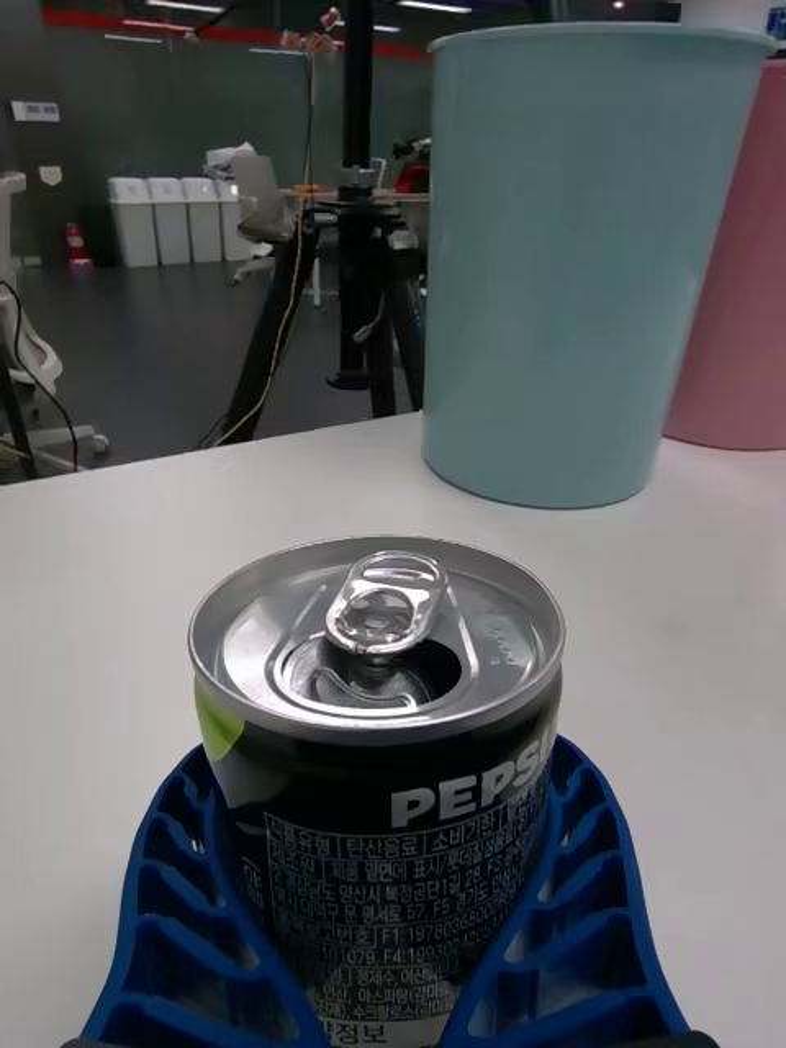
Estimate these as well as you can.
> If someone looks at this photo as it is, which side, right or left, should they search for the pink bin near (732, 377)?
Right
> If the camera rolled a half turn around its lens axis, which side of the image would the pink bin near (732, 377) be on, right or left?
Left
